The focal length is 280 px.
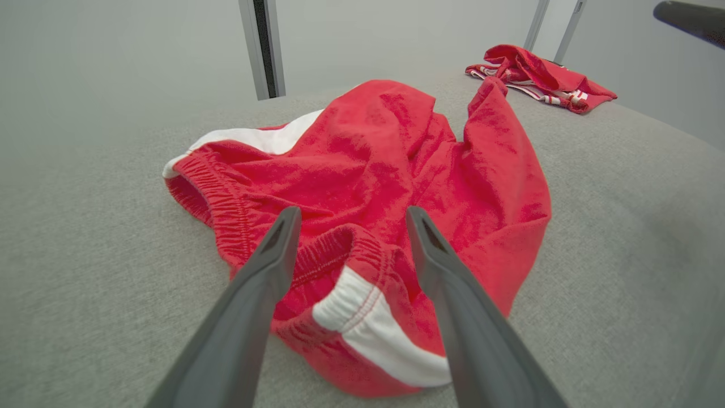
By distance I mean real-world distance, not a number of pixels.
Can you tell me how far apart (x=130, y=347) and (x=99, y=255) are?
2.96 inches

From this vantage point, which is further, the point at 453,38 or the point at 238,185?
the point at 453,38

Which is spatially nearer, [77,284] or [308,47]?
[77,284]

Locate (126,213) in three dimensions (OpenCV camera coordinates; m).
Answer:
(-0.175, 0.001, 0.195)

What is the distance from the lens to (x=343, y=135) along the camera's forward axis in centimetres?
20.5

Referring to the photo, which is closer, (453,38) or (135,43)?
(135,43)

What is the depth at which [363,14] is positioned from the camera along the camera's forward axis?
27.33 inches

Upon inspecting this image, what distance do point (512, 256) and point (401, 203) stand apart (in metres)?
0.073

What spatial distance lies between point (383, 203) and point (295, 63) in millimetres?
664

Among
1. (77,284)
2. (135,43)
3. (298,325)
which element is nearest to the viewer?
(298,325)

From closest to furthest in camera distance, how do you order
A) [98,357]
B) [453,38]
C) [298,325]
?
[298,325] → [98,357] → [453,38]

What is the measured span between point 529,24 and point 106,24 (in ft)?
4.127

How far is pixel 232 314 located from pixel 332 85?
80.7 centimetres

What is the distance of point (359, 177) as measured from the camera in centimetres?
18.0

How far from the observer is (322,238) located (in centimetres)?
12.8

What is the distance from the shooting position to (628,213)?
0.791ft

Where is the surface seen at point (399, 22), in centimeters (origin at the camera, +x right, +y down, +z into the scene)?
(10.2, -53.1, 75.3)

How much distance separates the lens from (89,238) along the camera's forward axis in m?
0.177

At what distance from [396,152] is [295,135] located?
0.342 feet

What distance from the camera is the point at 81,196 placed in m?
0.207

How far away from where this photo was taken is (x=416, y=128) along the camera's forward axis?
22.3cm

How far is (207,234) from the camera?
0.184 metres

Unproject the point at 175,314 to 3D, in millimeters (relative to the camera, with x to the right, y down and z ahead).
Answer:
(-102, 55, 145)
